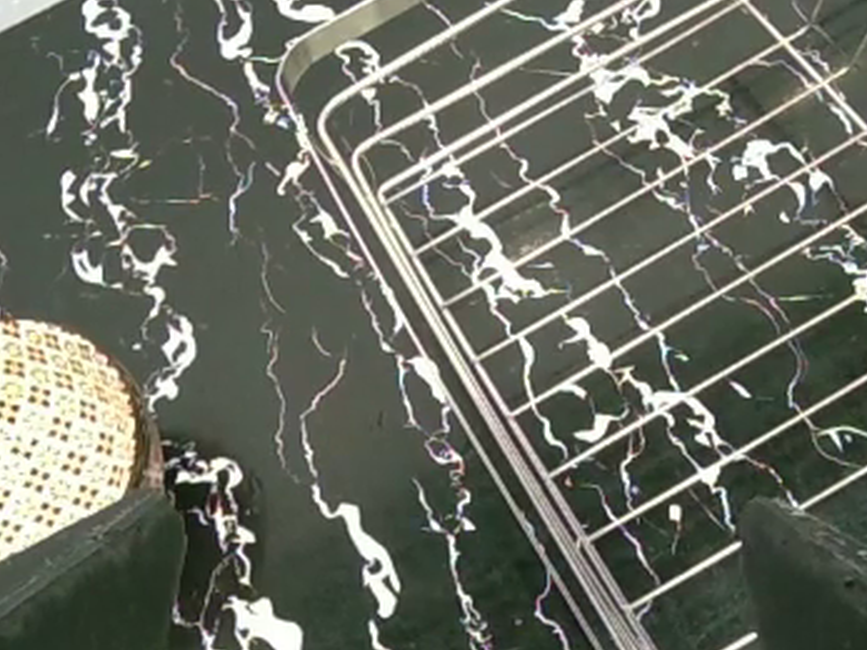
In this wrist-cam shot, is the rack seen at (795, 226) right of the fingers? yes
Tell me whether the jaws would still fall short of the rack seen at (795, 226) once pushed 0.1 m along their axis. yes
